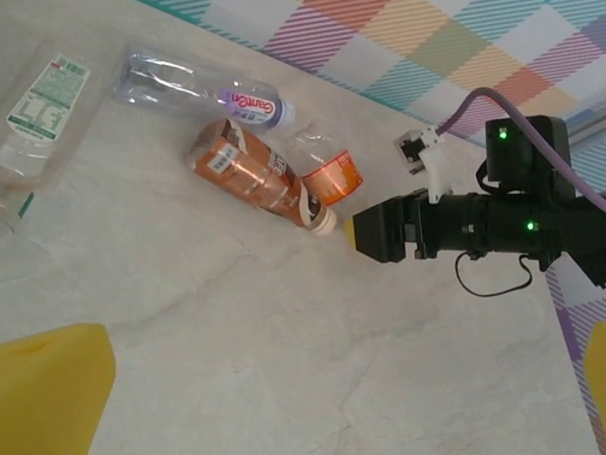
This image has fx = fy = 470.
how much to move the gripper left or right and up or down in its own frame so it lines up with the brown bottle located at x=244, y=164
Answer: 0.09 m left, 0.11 m down
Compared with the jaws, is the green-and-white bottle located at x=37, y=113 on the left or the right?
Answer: Left
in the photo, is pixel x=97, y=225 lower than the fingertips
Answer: No
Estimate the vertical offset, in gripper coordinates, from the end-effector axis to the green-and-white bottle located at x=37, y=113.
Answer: 0.04 m down
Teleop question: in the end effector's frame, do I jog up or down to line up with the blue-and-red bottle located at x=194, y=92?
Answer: Down
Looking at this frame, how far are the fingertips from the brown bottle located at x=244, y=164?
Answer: ~0.34 m
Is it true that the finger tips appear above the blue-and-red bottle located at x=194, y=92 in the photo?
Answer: No
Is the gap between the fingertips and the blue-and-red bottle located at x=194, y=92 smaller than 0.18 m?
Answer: No
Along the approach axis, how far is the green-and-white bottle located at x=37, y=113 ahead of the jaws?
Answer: ~0.24 m
